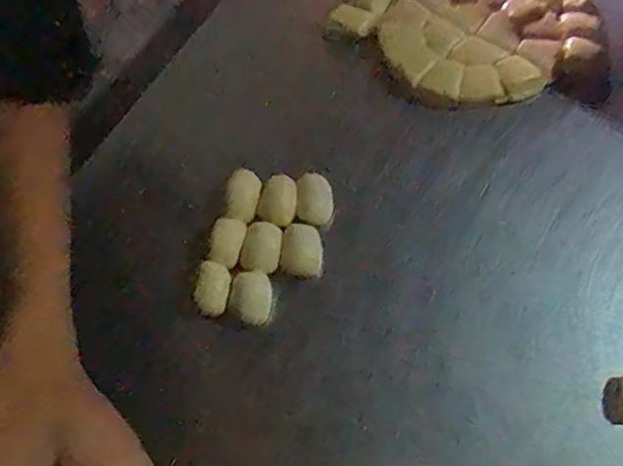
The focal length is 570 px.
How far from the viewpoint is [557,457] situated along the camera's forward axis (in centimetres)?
43.0

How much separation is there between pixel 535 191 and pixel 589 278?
0.307 ft

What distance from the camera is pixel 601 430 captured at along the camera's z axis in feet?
1.43

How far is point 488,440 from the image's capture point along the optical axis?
0.44 metres

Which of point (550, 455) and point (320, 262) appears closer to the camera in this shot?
point (550, 455)

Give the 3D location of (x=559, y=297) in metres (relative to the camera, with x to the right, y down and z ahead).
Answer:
(0.221, 0.057, 0.486)

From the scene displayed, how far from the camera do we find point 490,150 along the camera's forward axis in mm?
544

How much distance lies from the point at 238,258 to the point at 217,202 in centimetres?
5.5

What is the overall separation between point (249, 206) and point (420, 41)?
0.24 metres

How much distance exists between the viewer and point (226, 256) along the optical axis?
19.64 inches

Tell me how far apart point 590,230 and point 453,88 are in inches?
7.47

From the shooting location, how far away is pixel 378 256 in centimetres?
52.5

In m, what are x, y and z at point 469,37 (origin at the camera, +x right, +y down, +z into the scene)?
(0.155, -0.190, 0.559)

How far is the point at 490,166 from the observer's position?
54.1 centimetres

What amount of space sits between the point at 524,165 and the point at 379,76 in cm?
16.5

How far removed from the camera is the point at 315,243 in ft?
1.66

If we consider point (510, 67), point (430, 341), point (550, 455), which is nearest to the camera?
point (550, 455)

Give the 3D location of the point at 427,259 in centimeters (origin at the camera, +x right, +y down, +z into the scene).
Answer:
(10.9, 2.5, 52.2)

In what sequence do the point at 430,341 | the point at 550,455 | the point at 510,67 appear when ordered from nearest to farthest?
the point at 550,455 → the point at 430,341 → the point at 510,67

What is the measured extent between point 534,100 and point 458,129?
7.6cm

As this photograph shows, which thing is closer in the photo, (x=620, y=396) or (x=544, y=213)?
(x=620, y=396)

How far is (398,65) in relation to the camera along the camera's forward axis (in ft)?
1.85
